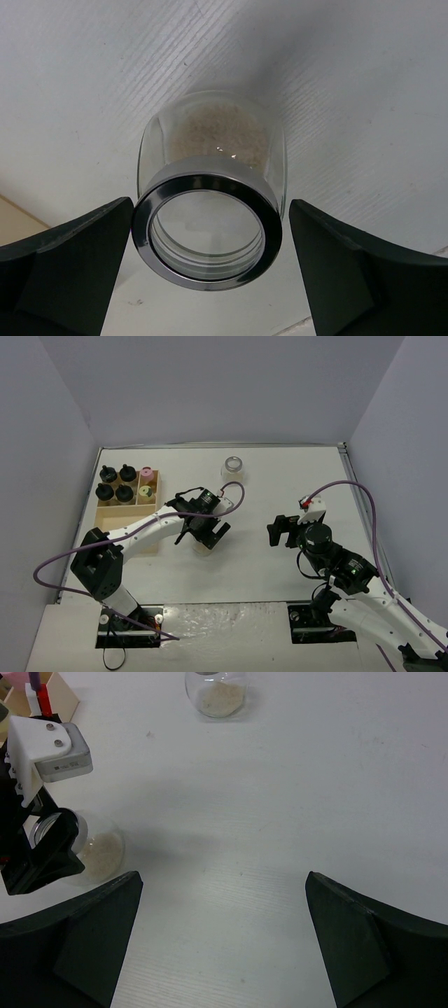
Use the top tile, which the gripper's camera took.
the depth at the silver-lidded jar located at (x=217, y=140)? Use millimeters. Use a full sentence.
From the lens, the silver-lidded jar located at (x=217, y=140) is about 201 millimeters away.

